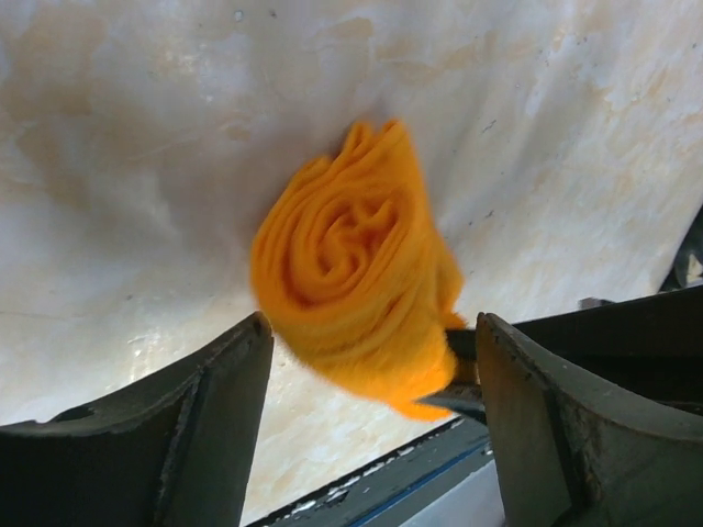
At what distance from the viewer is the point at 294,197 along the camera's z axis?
0.485 ft

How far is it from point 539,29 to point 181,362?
18.1 cm

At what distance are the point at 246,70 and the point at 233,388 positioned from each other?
0.079 meters

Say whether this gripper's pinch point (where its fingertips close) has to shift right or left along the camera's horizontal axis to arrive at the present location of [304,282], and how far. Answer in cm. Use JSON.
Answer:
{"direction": "left", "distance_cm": 2.0}

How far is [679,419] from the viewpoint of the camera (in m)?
0.068

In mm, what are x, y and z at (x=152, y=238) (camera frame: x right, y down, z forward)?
(-55, -7, 132)

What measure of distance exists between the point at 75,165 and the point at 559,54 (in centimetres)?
19.4

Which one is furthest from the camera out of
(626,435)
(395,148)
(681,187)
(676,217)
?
(676,217)

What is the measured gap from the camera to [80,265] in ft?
0.407

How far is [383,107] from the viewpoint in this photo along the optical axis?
0.519 ft

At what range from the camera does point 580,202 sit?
310 mm

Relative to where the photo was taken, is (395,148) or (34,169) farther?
(395,148)

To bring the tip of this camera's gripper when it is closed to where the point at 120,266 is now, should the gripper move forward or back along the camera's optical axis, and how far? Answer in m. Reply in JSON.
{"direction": "back", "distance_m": 0.018}

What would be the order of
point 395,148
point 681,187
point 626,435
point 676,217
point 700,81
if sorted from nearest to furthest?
1. point 626,435
2. point 395,148
3. point 700,81
4. point 681,187
5. point 676,217

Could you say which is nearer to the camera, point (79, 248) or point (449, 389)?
point (79, 248)

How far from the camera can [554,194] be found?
276 millimetres

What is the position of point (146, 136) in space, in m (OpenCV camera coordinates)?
(-0.050, -0.031, 0.117)

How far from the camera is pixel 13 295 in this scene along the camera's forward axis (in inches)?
4.64

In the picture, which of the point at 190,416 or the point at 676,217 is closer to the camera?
the point at 190,416

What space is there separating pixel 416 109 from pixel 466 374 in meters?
0.100

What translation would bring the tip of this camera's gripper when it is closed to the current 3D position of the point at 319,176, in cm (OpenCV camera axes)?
(-1.7, -4.7, 0.1)

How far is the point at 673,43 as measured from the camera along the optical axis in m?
0.269

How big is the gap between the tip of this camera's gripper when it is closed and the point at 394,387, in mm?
28

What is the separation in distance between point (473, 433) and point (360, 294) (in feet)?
1.123

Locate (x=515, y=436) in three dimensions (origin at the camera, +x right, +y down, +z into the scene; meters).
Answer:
(0.037, 0.039, 0.106)

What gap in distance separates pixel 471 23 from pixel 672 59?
20.1cm

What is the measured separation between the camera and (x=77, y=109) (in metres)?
0.105
